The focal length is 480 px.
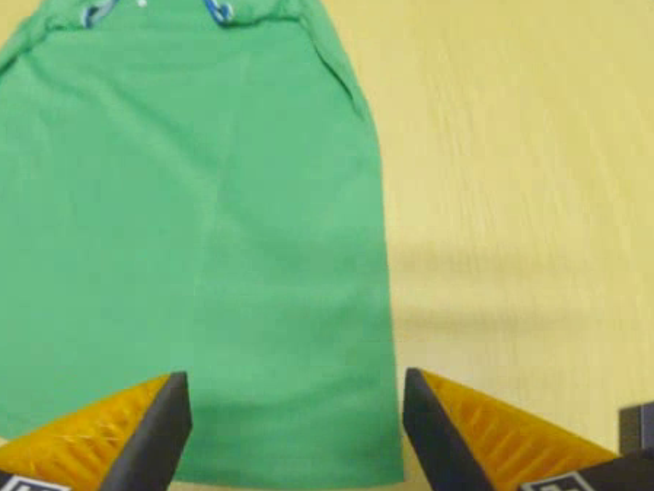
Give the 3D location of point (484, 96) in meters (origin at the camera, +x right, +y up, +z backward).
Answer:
(0.111, 0.112, -0.296)

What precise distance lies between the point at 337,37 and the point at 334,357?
0.262 m

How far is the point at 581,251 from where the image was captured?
9.39 inches

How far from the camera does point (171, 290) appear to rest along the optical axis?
0.764 feet

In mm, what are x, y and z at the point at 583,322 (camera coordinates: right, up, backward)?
(135, -50, -219)

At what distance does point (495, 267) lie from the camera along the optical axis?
0.237 meters

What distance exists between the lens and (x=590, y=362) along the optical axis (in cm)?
20.9

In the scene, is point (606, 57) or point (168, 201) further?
point (606, 57)

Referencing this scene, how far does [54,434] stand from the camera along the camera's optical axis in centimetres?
10.1

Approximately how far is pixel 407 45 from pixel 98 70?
24.6 cm

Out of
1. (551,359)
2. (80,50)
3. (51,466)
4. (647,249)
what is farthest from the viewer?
(80,50)

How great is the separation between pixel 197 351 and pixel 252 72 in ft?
0.722

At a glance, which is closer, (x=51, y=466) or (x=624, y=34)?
(x=51, y=466)

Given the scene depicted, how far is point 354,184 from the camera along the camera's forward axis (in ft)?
0.867

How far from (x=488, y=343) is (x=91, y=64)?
1.190 feet

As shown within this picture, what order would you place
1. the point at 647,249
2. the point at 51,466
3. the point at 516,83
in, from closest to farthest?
the point at 51,466 < the point at 647,249 < the point at 516,83

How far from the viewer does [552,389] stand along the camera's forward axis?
0.669ft

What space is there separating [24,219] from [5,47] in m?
0.236

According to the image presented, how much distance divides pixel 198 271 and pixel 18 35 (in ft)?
1.128

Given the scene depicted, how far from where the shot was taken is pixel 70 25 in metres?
0.345

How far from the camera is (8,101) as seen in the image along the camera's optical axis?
0.984 ft

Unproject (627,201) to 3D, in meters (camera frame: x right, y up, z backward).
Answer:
(0.190, 0.023, -0.252)

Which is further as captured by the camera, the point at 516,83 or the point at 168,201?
the point at 516,83
